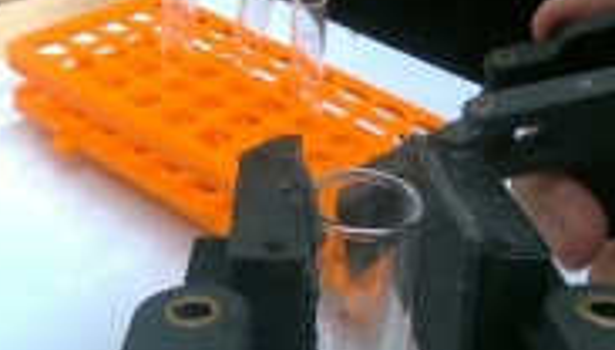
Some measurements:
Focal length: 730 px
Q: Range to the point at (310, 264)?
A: 83 mm
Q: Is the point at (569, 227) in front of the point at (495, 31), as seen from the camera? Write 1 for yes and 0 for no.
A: 1
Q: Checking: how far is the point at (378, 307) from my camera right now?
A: 89 mm
